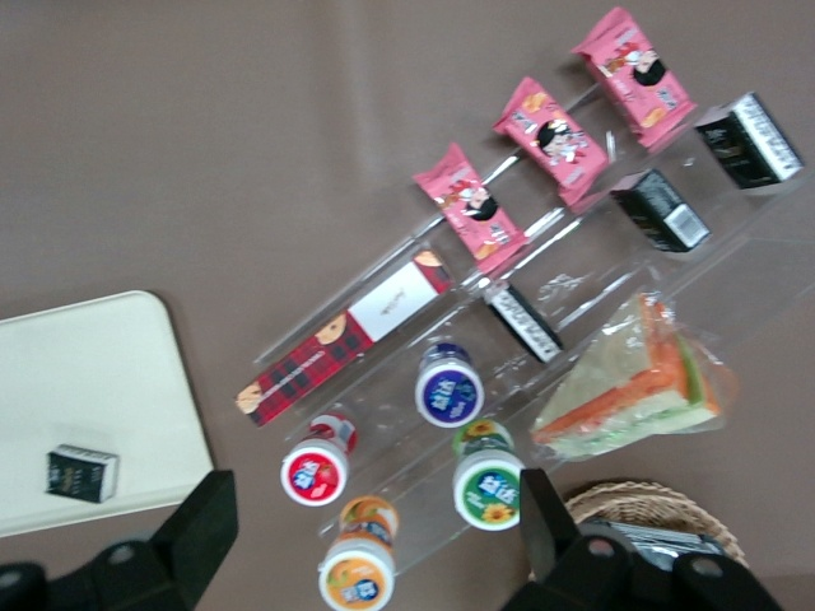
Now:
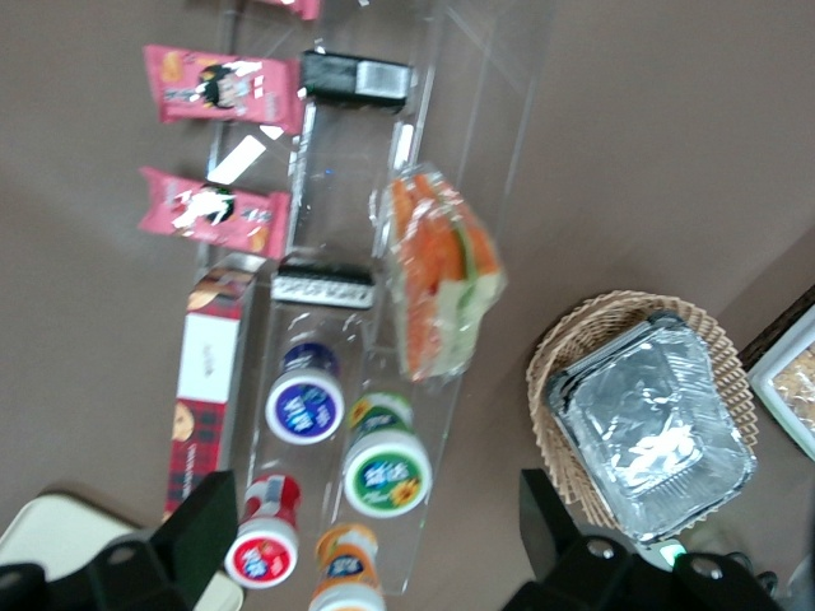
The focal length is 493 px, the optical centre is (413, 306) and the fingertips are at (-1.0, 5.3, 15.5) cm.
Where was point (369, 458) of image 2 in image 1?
[498, 468]
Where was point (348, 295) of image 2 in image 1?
[539, 342]
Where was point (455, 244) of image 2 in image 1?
[684, 373]
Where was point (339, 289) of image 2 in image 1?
[537, 332]
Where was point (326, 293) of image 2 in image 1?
[527, 328]
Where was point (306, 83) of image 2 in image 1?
[637, 188]
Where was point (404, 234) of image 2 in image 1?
[650, 338]
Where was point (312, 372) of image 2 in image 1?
[476, 374]
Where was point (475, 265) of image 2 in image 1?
[704, 397]
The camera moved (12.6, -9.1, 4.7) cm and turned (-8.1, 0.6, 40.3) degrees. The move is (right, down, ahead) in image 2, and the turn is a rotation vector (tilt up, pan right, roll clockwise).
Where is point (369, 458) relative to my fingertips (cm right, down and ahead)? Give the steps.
Same point in image 1: (498, 468)
Lens distortion: small
Corrected for the turn = (498, 468) rotated by (8.1, -0.6, -40.3) degrees = (550, 311)
Shift in x = 550 - 369 = 181 px
Pixels from centre = 550 - 413 = 137 px
Depth = (focal length * move right - pixels from centre * move ahead) / shift = (493 * 12.6 - 137 * 4.7) / 181 = (6211.8 - 643.9) / 181 = 5567.9 / 181 = 30.8 cm
Right of the camera = (x - centre x) * depth / focal length = (369 - 413) * 30.8 / 493 = -2.7 cm
Down from the camera = (y - centre y) * depth / focal length = (458 - 306) * 30.8 / 493 = 9.5 cm
Offset = (right, down, depth) - fingertips = (-2.7, 9.5, 30.8) - (-1.0, 5.3, 15.5) = (-1.7, 4.2, 15.3) cm
Between the fingers? no
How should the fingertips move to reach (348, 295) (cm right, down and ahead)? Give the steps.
Same point in image 1: (539, 342)
Lens distortion: small
Corrected for the turn = (539, 342) rotated by (8.1, -0.6, -40.3) degrees = (505, 189)
Shift in x = 505 - 348 = 157 px
Pixels from centre = 505 - 413 = 92 px
Depth = (focal length * move right - pixels from centre * move ahead) / shift = (493 * 12.6 - 92 * 4.7) / 157 = (6211.8 - 432.4) / 157 = 5779.4 / 157 = 36.8 cm
Right of the camera = (x - centre x) * depth / focal length = (348 - 413) * 36.8 / 493 = -4.9 cm
Down from the camera = (y - centre y) * depth / focal length = (295 - 306) * 36.8 / 493 = -0.8 cm
Offset = (right, down, depth) - fingertips = (-4.9, -0.8, 36.8) - (-1.0, 5.3, 15.5) = (-3.9, -6.1, 21.3) cm
Between the fingers? no
